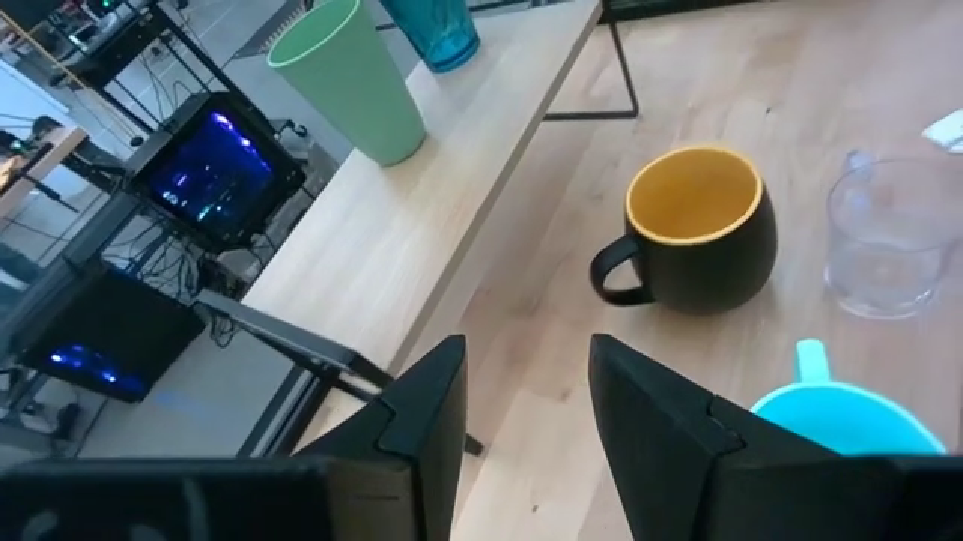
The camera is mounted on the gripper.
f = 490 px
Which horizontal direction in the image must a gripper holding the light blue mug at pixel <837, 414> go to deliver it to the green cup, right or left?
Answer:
Left.
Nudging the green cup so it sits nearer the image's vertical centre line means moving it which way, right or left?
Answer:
Right.
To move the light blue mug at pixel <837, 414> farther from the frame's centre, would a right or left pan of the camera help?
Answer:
Left.
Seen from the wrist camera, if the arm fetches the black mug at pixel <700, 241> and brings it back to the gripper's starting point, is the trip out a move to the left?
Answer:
No.
